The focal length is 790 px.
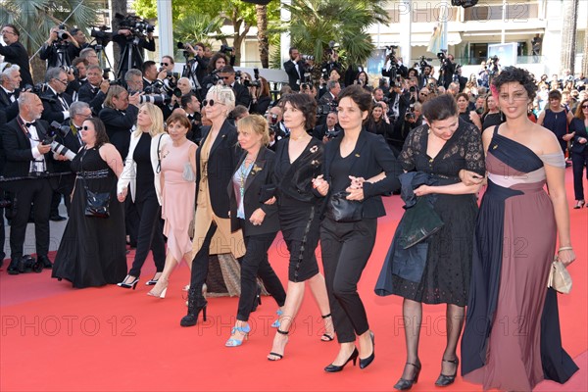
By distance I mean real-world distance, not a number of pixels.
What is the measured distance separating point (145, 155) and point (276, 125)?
11.4ft

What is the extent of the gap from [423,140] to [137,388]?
232 centimetres

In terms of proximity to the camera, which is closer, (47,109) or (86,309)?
(86,309)

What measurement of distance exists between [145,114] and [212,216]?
155 cm

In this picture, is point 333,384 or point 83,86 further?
point 83,86

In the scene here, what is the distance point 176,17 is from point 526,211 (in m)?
30.7

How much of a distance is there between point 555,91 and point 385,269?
368 inches

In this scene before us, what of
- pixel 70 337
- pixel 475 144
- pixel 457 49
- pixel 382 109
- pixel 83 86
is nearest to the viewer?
pixel 475 144

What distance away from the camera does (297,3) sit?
19078mm

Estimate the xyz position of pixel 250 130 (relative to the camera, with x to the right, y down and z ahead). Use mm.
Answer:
(-312, -466, 5621)

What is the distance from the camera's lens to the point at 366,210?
484 centimetres

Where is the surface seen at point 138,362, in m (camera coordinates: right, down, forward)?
(-1.05, 1.13, 5.34)

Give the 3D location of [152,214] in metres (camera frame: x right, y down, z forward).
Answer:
(-1.32, 0.17, 7.31)

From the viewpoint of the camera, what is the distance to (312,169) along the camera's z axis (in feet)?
17.2

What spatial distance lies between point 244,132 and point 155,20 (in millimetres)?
32033

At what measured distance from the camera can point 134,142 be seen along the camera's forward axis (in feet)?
24.3

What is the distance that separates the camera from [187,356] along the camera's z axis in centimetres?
545

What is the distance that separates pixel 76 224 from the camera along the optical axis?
7.59 meters

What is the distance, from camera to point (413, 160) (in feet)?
15.9

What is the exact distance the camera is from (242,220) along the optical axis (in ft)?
19.2

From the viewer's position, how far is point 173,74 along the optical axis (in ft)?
37.4

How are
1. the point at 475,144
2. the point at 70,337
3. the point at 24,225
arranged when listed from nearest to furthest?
the point at 475,144 → the point at 70,337 → the point at 24,225

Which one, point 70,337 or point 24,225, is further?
point 24,225
